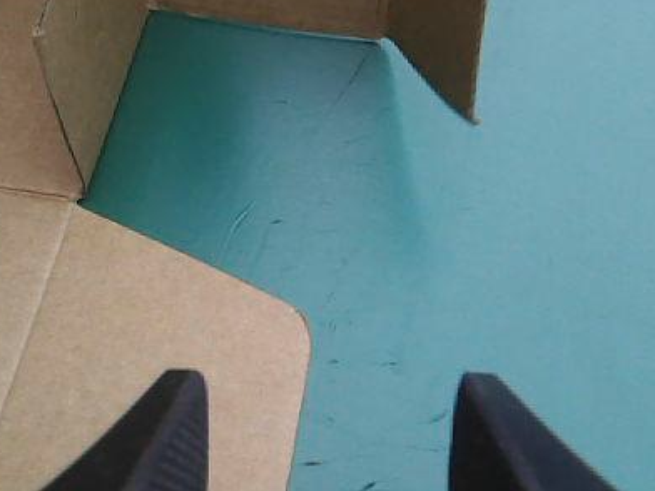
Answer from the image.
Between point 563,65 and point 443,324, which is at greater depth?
The farther one is point 563,65.
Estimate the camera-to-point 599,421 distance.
Depth: 27.4 cm.
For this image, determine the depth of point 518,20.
Looks like 35.2 cm.
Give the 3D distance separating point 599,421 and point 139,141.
About 19.3 cm.
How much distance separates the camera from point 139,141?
It's about 31.7 cm away.
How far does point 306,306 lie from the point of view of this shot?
It's 28.6 cm away.
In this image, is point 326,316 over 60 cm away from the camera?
No
